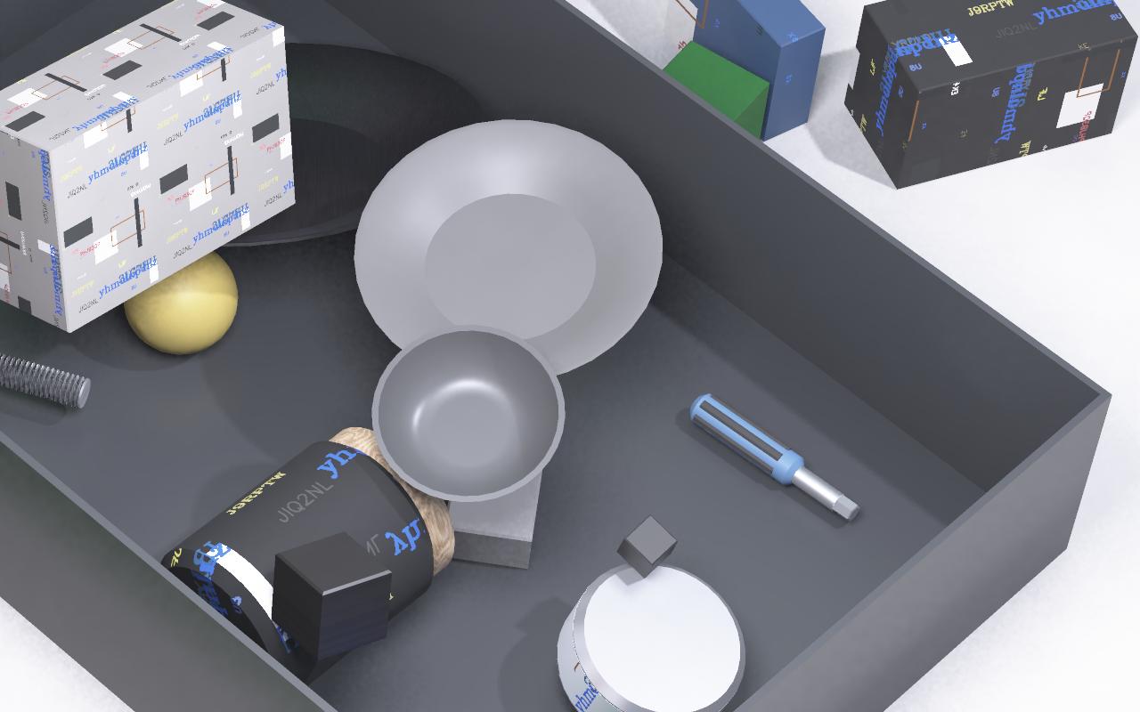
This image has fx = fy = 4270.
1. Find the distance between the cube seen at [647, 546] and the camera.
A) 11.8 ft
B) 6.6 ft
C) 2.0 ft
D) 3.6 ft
B
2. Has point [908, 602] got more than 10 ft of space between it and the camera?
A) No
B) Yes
A
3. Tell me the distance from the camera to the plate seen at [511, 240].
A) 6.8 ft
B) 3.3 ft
A
